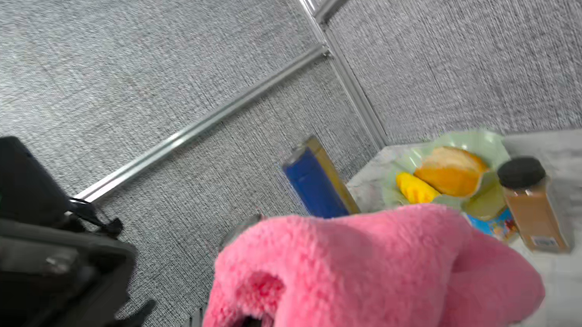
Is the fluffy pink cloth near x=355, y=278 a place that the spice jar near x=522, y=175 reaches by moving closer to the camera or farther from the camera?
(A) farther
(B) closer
(B)

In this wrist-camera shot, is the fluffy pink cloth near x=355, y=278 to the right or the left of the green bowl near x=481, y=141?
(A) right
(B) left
(B)

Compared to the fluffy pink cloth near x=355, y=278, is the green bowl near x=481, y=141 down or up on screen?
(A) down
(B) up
(B)

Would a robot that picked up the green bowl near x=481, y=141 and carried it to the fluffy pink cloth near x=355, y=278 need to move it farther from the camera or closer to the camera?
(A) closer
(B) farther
(A)

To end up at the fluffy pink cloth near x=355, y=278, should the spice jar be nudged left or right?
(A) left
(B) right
(A)

